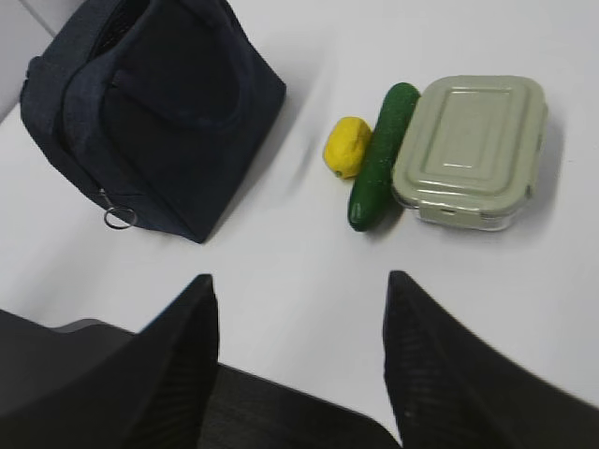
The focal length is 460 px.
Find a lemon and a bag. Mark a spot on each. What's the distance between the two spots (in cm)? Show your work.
Lemon: pixel (350, 135), depth ≈ 43.9 cm
Bag: pixel (151, 100), depth ≈ 39.0 cm
Gap across the image ≈ 17.5 cm
Depth gap = 43.9 - 39.0 = 4.9 cm
Total distance = √(gap across the image² + depth gap²) = √(17.5² + 4.9²) = 18.2 cm
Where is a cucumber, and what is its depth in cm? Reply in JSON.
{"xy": [371, 198], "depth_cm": 39.5}
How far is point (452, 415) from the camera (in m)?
0.071
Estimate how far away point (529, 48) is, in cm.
47.3
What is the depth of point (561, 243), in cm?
34.9
